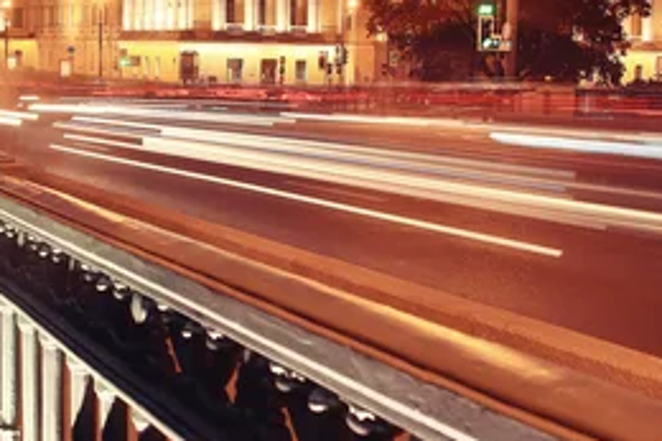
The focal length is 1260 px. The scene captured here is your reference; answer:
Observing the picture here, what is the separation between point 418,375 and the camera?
1531 millimetres

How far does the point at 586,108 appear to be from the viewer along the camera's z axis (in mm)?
38229

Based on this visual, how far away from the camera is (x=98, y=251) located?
2.70 meters

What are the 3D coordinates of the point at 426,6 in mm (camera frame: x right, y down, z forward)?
(4429, -9996, 59278)

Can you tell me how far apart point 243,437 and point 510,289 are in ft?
30.0

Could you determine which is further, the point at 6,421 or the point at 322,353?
the point at 6,421

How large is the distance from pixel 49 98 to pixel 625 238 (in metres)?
38.0

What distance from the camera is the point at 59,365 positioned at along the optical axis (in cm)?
316

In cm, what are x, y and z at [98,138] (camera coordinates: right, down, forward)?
(-562, -197, 3009)

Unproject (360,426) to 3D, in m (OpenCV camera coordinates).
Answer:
(0.04, 0.28, 1.72)

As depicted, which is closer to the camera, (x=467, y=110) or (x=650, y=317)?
(x=650, y=317)

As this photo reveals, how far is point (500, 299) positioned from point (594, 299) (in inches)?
31.5

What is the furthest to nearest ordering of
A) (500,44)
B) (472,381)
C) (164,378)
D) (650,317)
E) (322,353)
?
(500,44), (650,317), (164,378), (322,353), (472,381)

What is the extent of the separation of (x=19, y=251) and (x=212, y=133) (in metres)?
25.6

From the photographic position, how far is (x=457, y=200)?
17914mm

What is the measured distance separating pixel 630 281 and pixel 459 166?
30.2 feet

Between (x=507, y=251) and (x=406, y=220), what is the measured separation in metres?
2.47

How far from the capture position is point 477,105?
3483cm

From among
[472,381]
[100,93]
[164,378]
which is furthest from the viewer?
[100,93]

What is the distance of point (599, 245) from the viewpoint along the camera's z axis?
13885 mm

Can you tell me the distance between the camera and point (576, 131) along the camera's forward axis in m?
24.9

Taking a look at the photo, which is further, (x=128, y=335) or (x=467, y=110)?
(x=467, y=110)

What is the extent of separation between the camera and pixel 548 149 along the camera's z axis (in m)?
24.7
